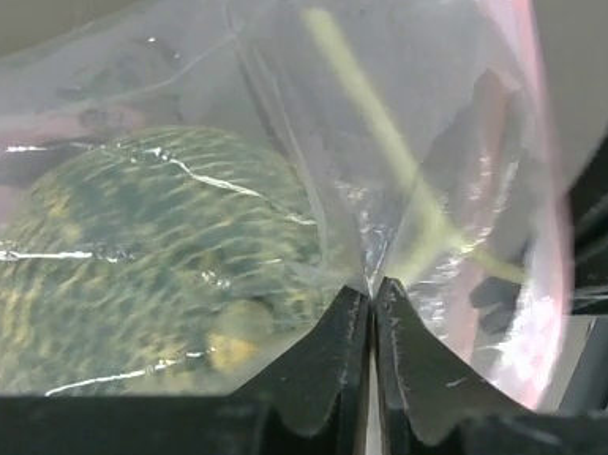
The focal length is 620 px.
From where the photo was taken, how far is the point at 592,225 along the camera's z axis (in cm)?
18.0

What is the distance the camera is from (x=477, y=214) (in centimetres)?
22.4

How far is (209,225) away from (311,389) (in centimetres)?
14.2

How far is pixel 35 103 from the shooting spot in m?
0.276

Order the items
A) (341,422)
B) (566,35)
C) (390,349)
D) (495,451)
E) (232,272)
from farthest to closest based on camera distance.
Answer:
(566,35) > (232,272) > (390,349) > (341,422) > (495,451)

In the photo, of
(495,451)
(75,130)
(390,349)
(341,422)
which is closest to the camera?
(495,451)

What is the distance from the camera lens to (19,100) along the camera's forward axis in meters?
0.275

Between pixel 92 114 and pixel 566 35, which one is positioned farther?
pixel 566 35

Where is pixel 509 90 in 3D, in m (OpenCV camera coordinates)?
(0.082, -0.055, 0.239)

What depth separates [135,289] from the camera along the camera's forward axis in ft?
0.704

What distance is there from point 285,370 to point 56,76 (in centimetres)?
23.2

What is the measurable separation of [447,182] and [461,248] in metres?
0.028

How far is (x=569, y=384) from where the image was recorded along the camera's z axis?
12.45 inches

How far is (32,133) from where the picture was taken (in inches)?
10.70

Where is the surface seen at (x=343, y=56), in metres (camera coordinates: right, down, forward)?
(0.019, -0.079, 0.283)

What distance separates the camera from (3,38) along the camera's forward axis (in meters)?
0.278

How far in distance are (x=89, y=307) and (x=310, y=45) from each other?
0.151m

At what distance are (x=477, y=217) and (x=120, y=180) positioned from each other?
0.133 m

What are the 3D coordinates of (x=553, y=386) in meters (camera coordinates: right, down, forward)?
(0.130, 0.083, 0.311)

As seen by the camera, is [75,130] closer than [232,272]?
No

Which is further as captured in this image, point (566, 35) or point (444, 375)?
point (566, 35)

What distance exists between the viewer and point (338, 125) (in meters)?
0.267

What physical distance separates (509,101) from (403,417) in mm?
195
